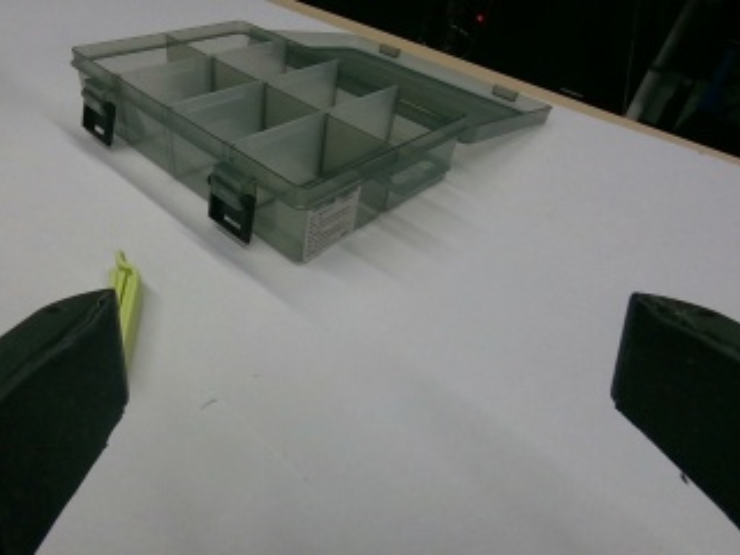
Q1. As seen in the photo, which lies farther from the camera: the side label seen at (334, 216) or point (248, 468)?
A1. the side label seen at (334, 216)

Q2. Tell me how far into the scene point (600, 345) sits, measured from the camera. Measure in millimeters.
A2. around 223 millimeters

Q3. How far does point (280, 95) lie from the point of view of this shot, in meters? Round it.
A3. around 0.27 meters

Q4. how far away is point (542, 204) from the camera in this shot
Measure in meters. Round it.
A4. around 0.30 meters

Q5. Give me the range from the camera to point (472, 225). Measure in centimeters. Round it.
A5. around 28 centimeters

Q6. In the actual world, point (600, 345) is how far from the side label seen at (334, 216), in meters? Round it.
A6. around 0.13 meters

